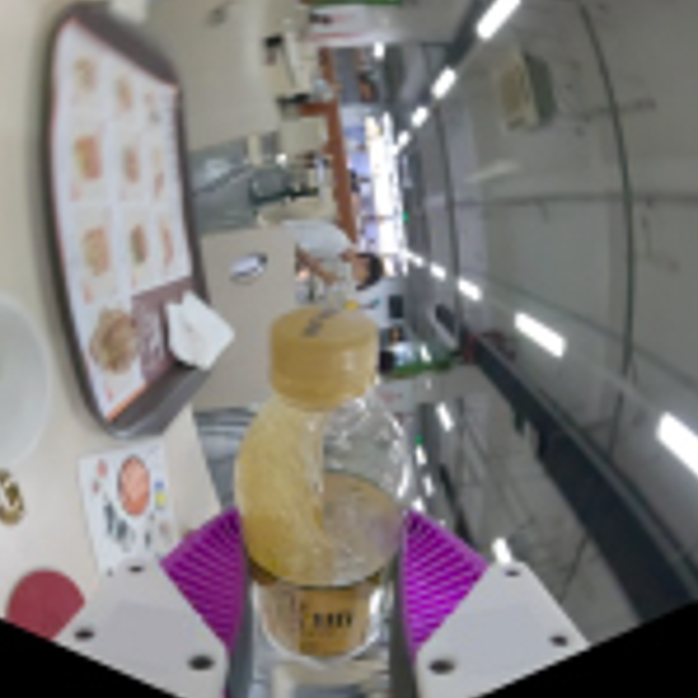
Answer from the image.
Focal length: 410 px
- the spot at (541, 405) depth: 4.40 m
- depth order the spot at (555, 53) vs the spot at (377, 63) - farther: The spot at (377, 63)
- distance from camera to the spot at (367, 63): 6.09 m
